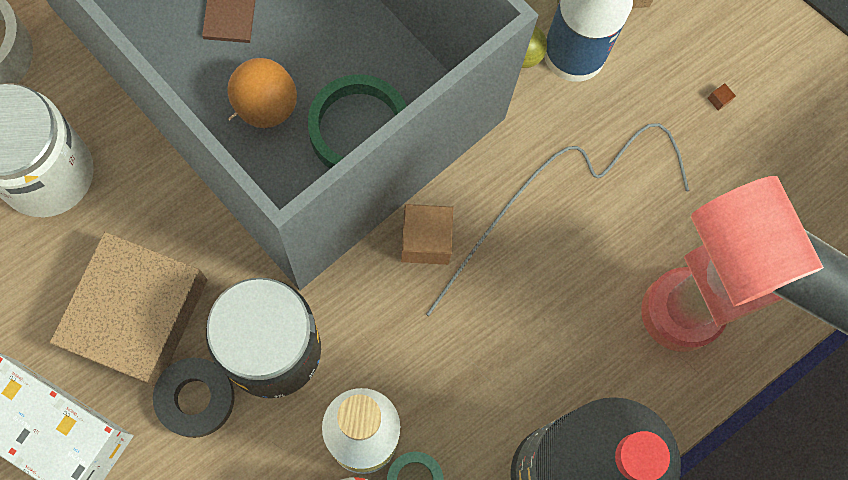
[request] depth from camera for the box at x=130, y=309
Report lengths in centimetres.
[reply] 91.0
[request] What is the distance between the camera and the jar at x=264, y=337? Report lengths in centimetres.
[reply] 83.2
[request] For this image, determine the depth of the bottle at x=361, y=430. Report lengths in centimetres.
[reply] 71.0
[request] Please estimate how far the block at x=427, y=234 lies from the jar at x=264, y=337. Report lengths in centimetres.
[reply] 18.8
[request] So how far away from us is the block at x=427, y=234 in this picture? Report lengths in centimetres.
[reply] 94.0
